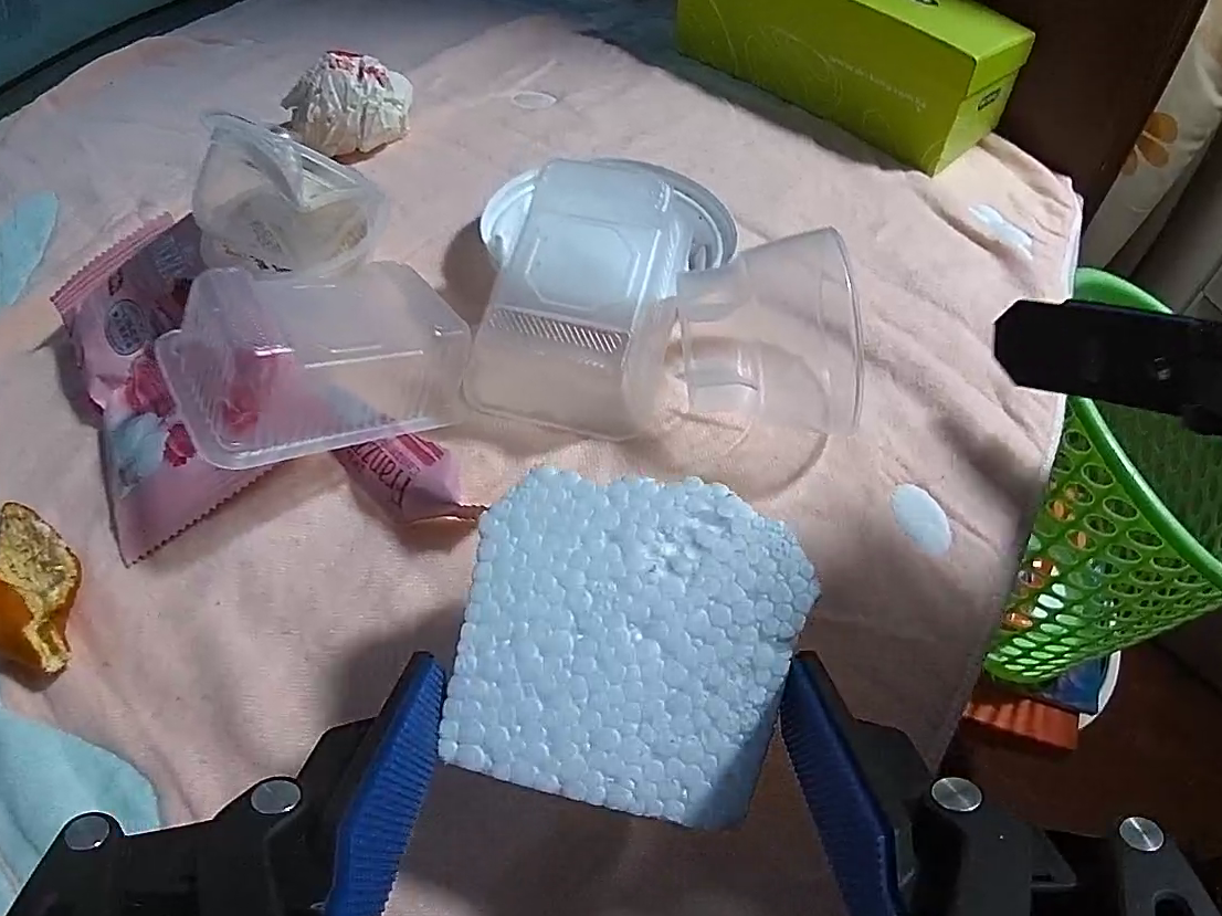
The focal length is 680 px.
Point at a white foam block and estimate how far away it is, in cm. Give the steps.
Location: (632, 621)
Endpoints: (588, 801), (667, 485)
Size in pixels = √((667 - 588)² + (801 - 485)²) = 326 px
Real size ≈ 6.0 cm
Depth = focal length · real size / size in pixels = 680 · 6.0 / 326 = 12.5 cm
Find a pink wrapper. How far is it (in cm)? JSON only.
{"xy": [128, 292], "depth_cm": 18.6}
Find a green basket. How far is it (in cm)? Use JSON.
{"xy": [1154, 516], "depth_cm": 26.6}
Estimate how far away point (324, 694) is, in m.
0.153
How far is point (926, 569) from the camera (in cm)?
19.2
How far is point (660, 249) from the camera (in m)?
0.194
